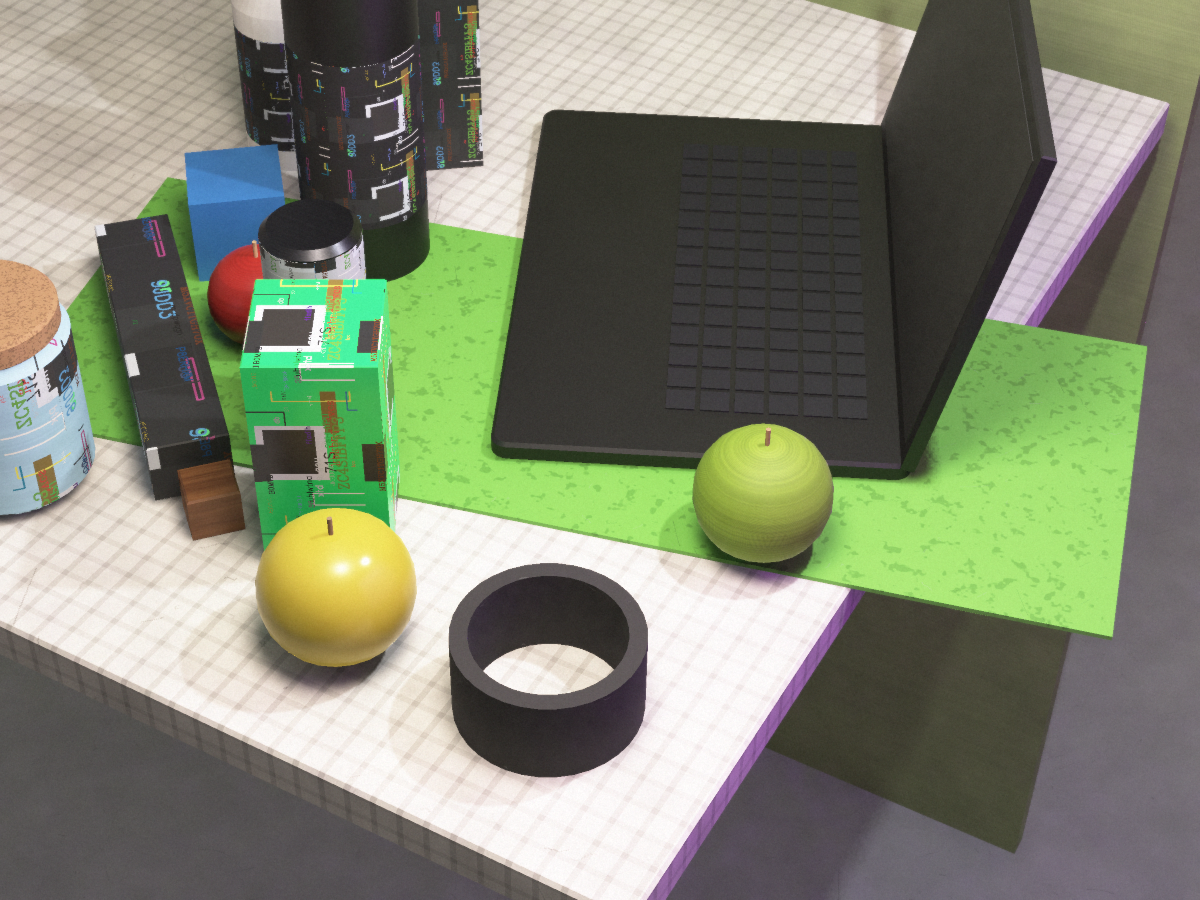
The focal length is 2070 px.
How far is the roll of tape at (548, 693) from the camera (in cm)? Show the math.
Actual size: about 10.4 cm
Edge pixels: (548, 563), (548, 776)
Apparent size = 776 - 563 = 213 px
Depth = focal length * actual size / apparent size = 2070 * 10.4 / 213 = 101.1 cm
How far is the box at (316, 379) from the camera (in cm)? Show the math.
Actual size: about 11.4 cm
Edge pixels: (310, 280), (326, 508)
Apparent size = sqrt((326 - 310)^2 + (508 - 280)^2) = 229 px
Depth = focal length * actual size / apparent size = 2070 * 11.4 / 229 = 103.0 cm
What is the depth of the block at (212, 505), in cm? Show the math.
Actual size: about 3.8 cm
Edge pixels: (204, 464), (219, 534)
Apparent size = sqrt((219 - 204)^2 + (534 - 464)^2) = 72 px
Depth = focal length * actual size / apparent size = 2070 * 3.8 / 72 = 109.2 cm
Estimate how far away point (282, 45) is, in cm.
127.2
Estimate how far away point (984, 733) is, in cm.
191.6
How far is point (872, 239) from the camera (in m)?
1.261
